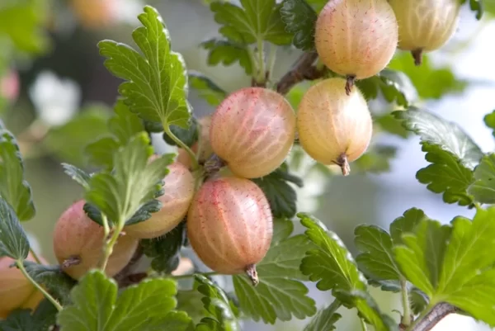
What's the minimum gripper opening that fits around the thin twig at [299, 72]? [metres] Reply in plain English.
About 0.005 m, judging by the image.
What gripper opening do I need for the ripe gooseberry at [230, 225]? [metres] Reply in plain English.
Just about 0.019 m.
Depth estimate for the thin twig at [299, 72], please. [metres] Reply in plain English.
Somewhere near 0.235 m.
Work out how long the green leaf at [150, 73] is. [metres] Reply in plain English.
It's about 0.025 m long.
